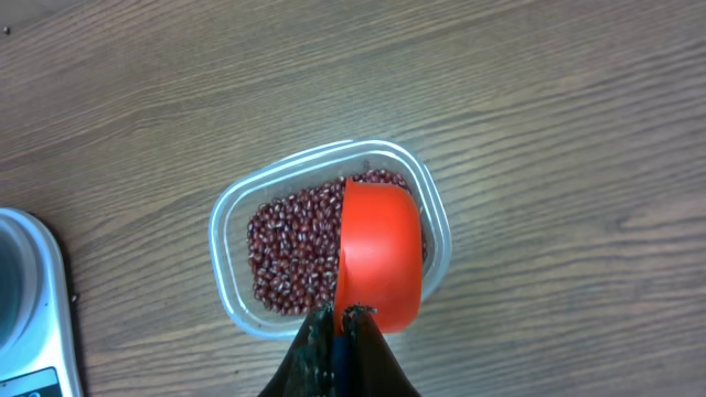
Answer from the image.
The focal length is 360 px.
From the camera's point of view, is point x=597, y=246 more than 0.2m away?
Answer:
Yes.
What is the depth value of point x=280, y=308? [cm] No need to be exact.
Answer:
26
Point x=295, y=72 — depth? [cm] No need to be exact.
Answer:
34
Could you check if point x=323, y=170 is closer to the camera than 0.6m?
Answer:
Yes.
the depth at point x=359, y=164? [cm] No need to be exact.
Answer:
27
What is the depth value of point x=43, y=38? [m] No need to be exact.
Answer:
0.40
